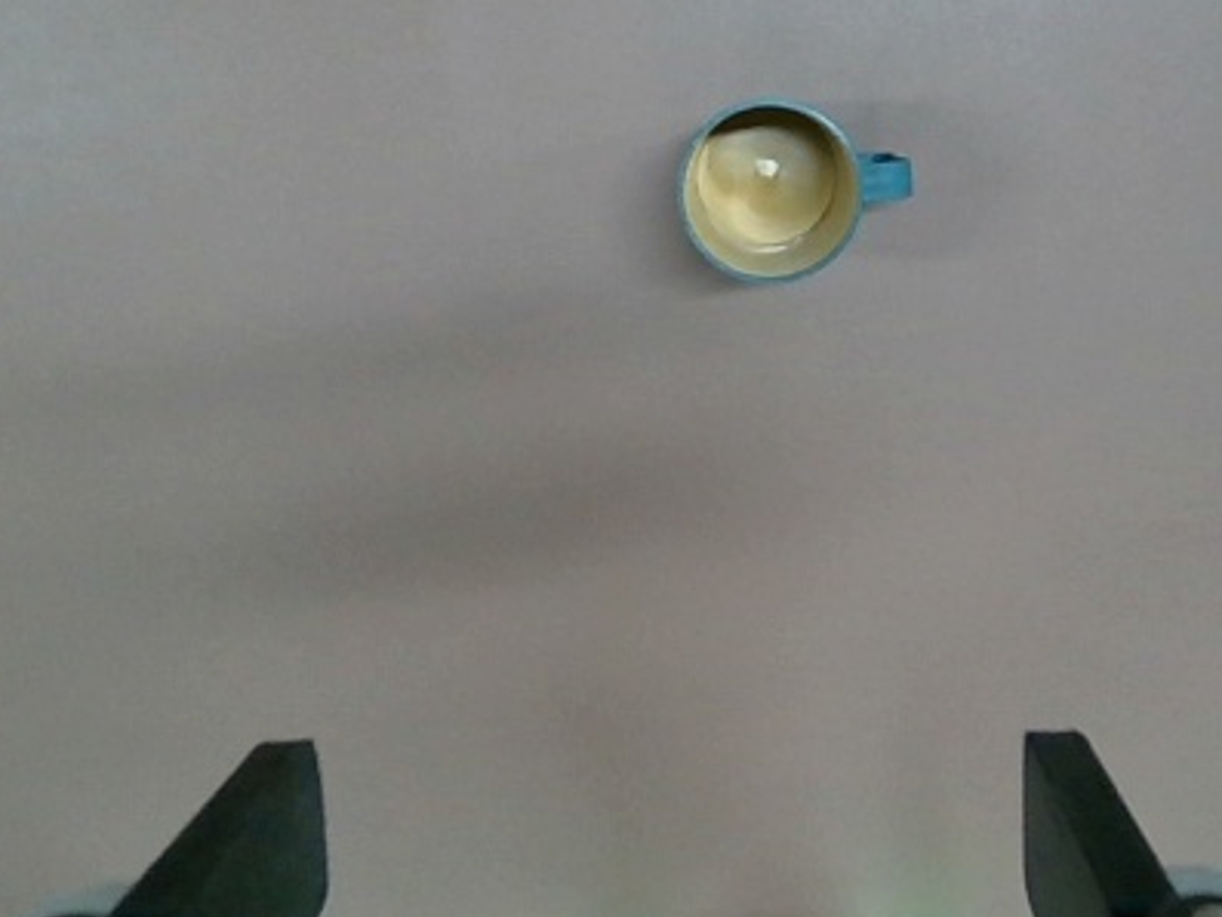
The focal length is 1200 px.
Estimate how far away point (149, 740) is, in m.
0.691
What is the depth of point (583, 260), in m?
0.631
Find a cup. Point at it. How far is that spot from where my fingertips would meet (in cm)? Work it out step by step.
Where the fingertips would meet: pixel (674, 758), depth: about 16.4 cm
Cup: pixel (777, 189), depth: about 60.7 cm
Ahead = object depth - fingertip depth = 60.7 - 16.4 = 44.3 cm
Right of the fingertips: about 2.3 cm
Down from the fingertips: about -12.9 cm
Total distance = sqrt(ahead^2 + right^2 + down^2) = sqrt(44.3^2 + 2.3^2 + (-12.9)^2) = 46.2 cm
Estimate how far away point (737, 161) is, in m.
0.608
